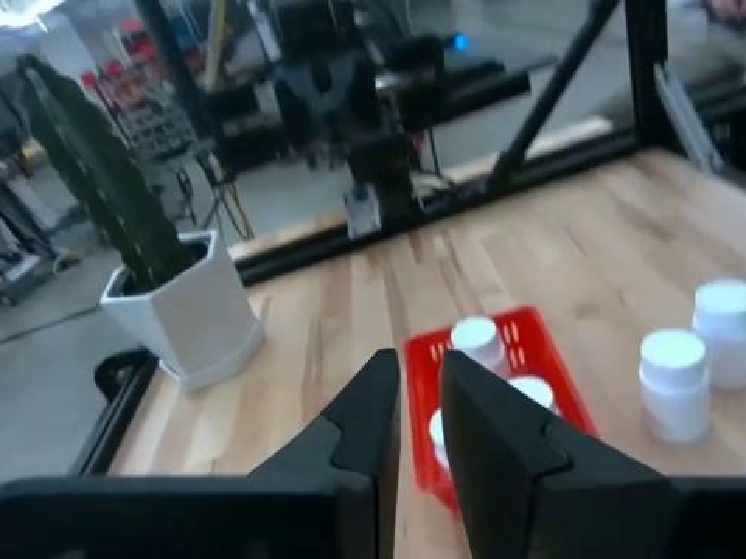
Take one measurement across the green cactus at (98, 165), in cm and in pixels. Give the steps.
True size ≈ 6.9 cm
Opposite edges: (66, 187), (126, 148)
Apparent size = √((126 − 66)² + (187 − 148)²) = 72 px
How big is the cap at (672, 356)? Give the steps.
True size ≈ 3.8 cm
Opposite edges: (672, 329), (672, 388)
Apparent size = 388 − 329 = 59 px
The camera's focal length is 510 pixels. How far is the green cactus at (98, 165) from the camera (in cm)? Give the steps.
Depth = focal length × true size ÷ apparent size = 510 × 6.9 ÷ 72 = 48.9 cm
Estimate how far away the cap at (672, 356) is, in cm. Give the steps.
Depth = focal length × true size ÷ apparent size = 510 × 3.8 ÷ 59 = 32.8 cm
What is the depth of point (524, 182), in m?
0.691
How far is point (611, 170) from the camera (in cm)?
66.9
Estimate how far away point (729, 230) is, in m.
0.491
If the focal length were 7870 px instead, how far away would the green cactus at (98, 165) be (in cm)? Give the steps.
Depth = focal length × true size ÷ apparent size = 7870 × 6.9 ÷ 72 = 754.2 cm
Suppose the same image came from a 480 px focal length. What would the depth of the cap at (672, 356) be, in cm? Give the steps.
Depth = focal length × true size ÷ apparent size = 480 × 3.8 ÷ 59 = 30.9 cm
